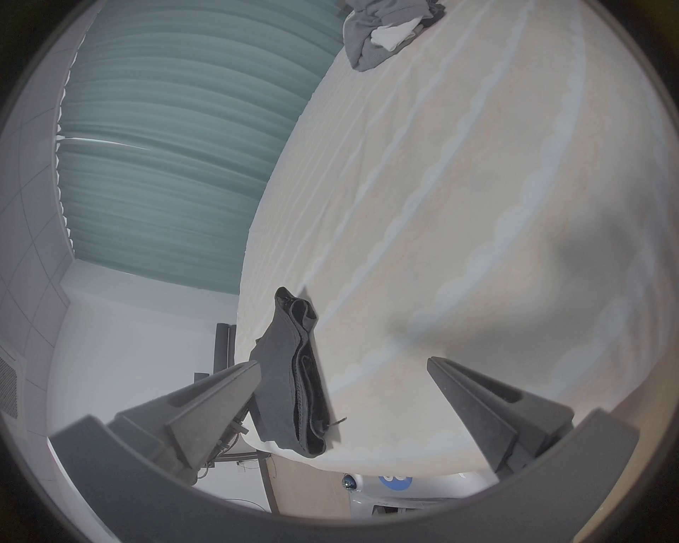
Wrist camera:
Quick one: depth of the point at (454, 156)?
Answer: ~0.112 meters
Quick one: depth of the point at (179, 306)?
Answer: ~1.809 meters
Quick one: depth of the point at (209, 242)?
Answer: ~1.705 meters
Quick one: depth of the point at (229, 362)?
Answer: ~1.806 meters
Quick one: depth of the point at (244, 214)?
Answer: ~1.621 meters
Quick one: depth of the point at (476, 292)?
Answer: ~0.090 meters
